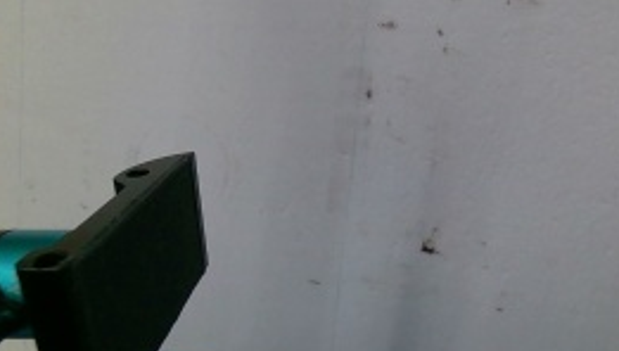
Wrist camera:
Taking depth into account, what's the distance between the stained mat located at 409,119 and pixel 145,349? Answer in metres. roughly 0.168 metres
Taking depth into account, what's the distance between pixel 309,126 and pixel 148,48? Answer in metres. roughly 0.090 metres
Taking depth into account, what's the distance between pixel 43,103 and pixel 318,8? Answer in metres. roughly 0.154 metres
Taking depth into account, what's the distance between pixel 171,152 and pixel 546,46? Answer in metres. roughly 0.183 metres
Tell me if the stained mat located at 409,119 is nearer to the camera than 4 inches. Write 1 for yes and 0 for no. 0
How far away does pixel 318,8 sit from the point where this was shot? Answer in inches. roughly 9.3 inches
